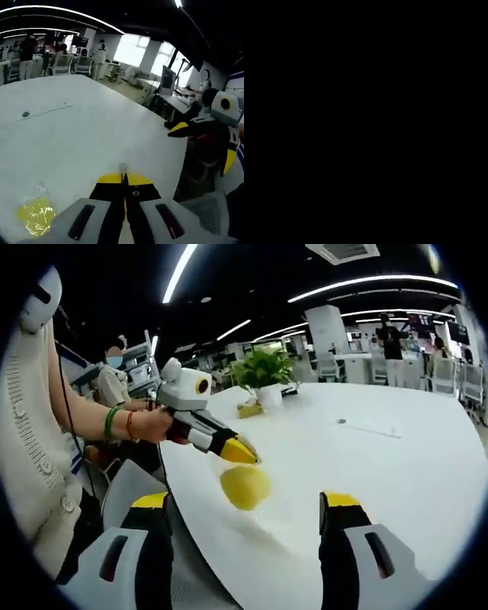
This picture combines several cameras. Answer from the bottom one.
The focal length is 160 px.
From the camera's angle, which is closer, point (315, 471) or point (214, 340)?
point (315, 471)

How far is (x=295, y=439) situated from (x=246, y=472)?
0.345m

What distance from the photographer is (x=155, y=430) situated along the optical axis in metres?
0.236

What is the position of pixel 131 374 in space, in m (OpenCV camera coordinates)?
(-1.715, -0.757, 1.911)

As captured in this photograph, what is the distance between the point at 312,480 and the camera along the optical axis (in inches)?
13.32

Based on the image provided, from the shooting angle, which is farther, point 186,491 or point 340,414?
point 340,414

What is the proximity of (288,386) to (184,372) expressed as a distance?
3.417 ft

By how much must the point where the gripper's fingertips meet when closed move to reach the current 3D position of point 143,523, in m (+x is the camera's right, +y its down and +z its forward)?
(-0.067, -0.001, -0.065)

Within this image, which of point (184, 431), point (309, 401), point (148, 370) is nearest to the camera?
point (184, 431)

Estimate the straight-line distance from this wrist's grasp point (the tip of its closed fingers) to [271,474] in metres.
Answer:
0.292

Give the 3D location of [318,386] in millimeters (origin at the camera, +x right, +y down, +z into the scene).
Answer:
(545, -283, 1071)

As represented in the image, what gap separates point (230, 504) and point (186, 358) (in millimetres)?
5844

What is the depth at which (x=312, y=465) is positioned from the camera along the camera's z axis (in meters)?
0.384

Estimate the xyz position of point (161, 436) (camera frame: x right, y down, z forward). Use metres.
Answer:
(-0.142, 0.020, 0.247)

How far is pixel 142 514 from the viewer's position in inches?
2.79

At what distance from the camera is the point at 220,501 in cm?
36.0

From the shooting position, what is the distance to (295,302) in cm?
368.9

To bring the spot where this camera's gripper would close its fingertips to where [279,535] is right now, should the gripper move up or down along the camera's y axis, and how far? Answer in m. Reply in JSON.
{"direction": "down", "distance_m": 0.146}

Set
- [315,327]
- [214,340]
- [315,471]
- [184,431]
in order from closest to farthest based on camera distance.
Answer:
[184,431], [315,471], [315,327], [214,340]

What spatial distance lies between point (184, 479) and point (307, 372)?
4712 millimetres

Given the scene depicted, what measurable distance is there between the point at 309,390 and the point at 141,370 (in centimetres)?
229.7

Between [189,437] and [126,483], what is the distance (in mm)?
260

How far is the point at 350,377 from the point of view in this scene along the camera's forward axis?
255.0cm

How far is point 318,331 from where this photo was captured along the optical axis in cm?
417.2

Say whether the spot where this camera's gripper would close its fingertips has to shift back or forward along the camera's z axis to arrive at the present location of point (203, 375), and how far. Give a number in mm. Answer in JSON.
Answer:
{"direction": "forward", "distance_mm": 108}

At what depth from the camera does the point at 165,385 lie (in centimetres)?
22.3
